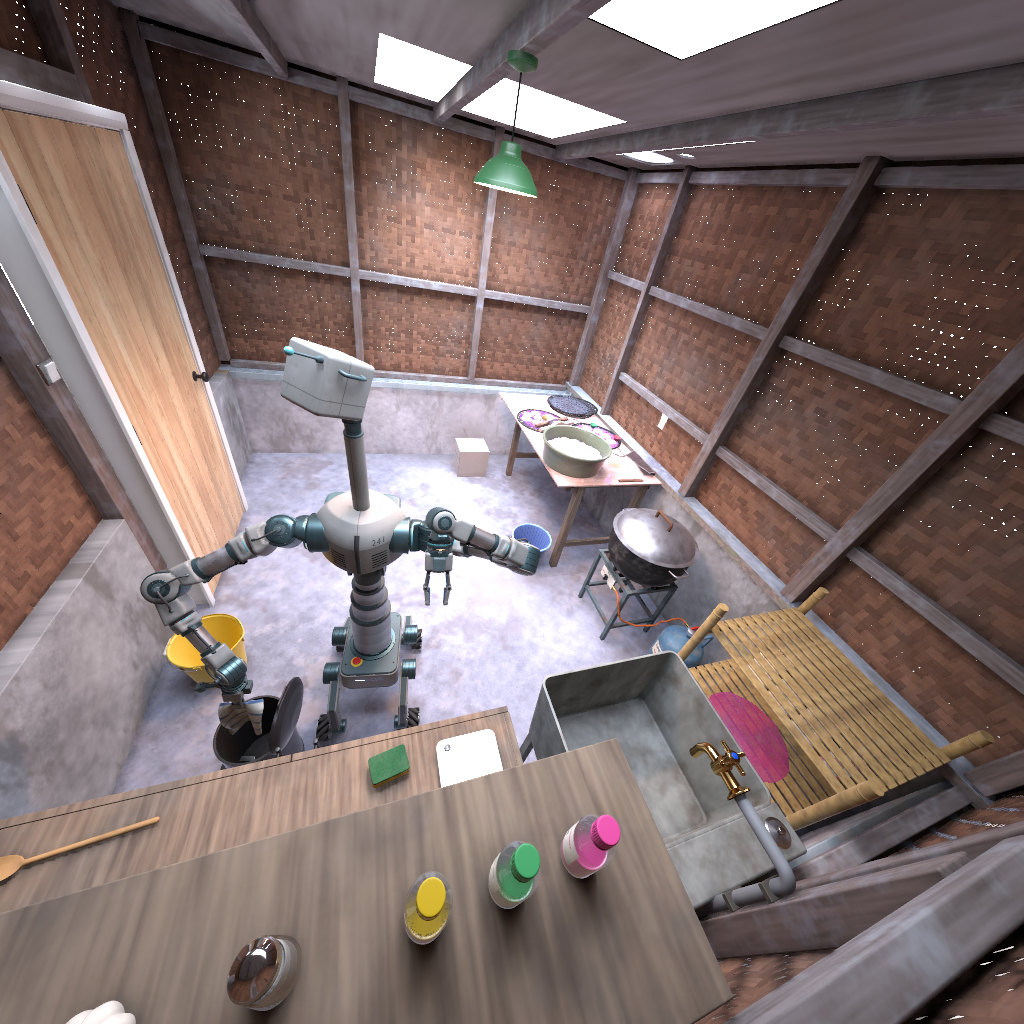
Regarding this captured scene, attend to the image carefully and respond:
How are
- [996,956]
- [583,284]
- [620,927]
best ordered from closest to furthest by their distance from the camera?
[620,927], [996,956], [583,284]

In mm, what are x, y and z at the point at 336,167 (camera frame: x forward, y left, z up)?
(2415, 1126, 2209)

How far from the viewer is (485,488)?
3.515 m

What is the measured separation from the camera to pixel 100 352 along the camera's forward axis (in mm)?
1357

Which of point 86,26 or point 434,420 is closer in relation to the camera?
point 86,26

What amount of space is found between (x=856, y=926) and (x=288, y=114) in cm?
388.5

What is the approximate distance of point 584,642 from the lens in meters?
2.398

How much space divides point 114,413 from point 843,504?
9.851ft

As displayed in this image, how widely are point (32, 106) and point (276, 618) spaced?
207.8cm

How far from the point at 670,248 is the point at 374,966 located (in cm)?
337.4

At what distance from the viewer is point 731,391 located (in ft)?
7.170

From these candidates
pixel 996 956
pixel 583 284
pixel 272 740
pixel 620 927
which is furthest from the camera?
pixel 583 284

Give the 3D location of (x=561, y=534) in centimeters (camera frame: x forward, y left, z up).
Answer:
(266.8, -35.1, -15.9)

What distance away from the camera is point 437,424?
142.56 inches

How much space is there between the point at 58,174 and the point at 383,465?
2.401 metres

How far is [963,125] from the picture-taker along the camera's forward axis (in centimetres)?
107.8

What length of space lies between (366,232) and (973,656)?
12.703 feet

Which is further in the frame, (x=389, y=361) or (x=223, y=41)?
(x=389, y=361)

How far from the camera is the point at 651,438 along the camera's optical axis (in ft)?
9.303

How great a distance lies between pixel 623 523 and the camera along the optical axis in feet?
7.036

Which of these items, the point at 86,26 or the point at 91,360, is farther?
the point at 86,26

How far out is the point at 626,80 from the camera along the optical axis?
130.7 cm

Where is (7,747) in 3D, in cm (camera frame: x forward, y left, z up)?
(107.0, 143.4, -66.9)
